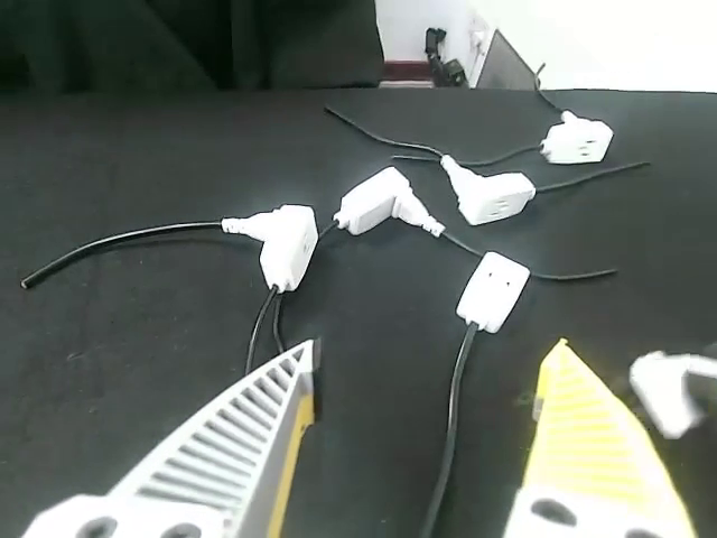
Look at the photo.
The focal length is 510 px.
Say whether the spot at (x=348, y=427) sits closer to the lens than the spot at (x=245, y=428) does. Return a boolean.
False

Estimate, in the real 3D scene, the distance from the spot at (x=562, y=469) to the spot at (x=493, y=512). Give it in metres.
Close to 0.185m.

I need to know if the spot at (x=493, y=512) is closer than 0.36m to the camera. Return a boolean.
True

